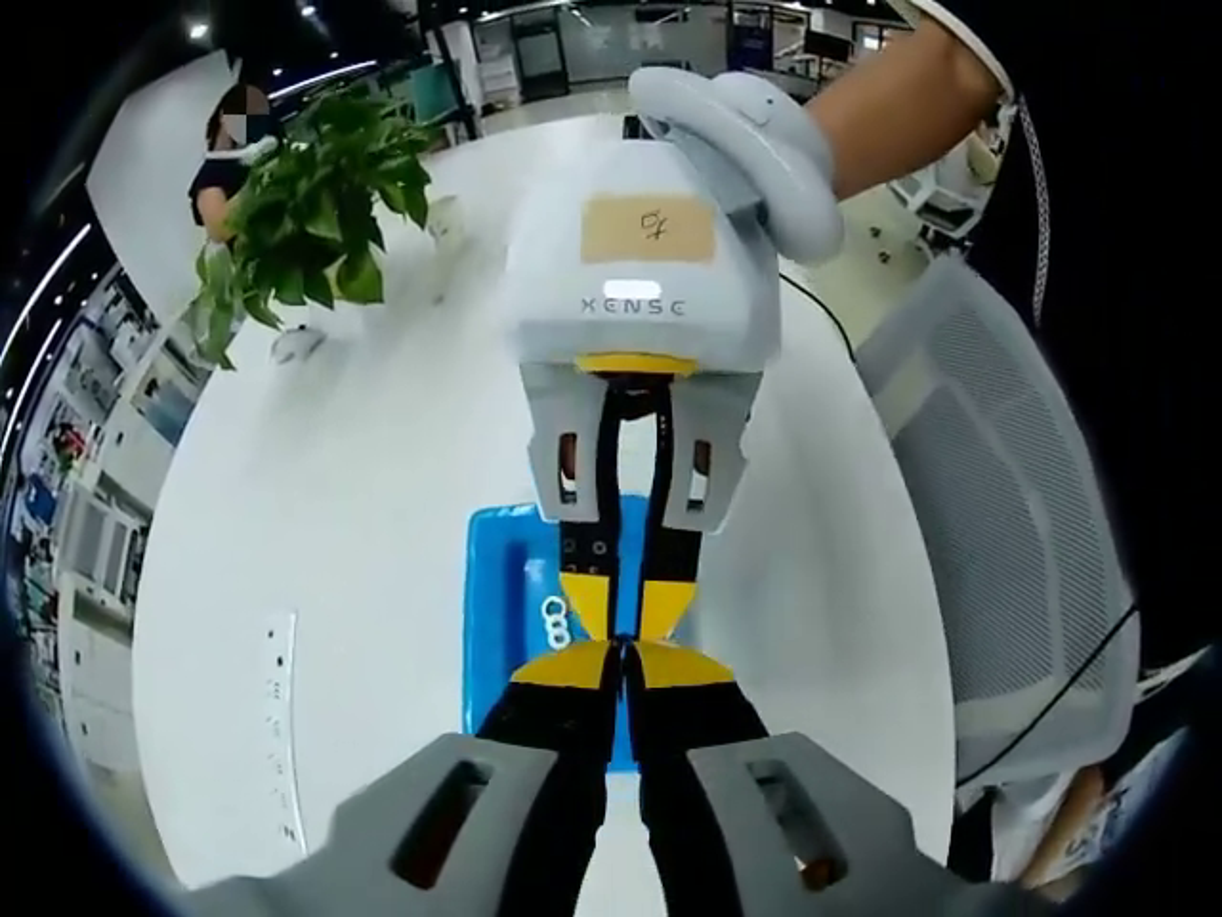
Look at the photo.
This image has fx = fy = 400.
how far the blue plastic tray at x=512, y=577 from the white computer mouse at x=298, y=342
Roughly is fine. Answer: 54 centimetres
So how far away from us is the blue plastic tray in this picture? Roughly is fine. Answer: 28 centimetres
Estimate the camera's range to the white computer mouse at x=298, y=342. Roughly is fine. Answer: 47 centimetres
